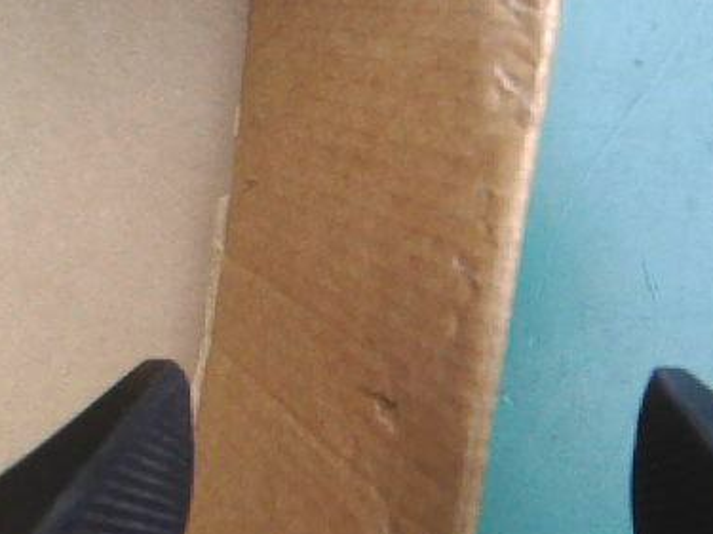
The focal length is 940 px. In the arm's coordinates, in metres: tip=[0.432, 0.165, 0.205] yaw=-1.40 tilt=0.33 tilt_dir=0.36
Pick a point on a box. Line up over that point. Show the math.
Box: at (175, 56)
Spot straight below the gripper: (436, 293)
Offset right in the image: about -0.066 m
Offset up in the image: about 0.059 m
Image right, in the arm's axes = (cos(yaw), sin(yaw)) = (cos(-1.40), sin(-1.40)) = (0.170, -0.985)
Image up, in the arm's axes = (-sin(yaw), cos(yaw)) = (0.985, 0.170)
Move = offset right * image right + offset up * image up = -0.066 * (0.170, -0.985) + 0.059 * (0.985, 0.170) = (0.047, 0.075) m
New position = tip + move = (0.432, 0.165) + (0.047, 0.075) = (0.479, 0.240) m
Length of the move = sqrt(0.047^2 + 0.075^2) = 0.089 m
Lined up already (within 0.02 m)? 0.089 >= 0.02, so no
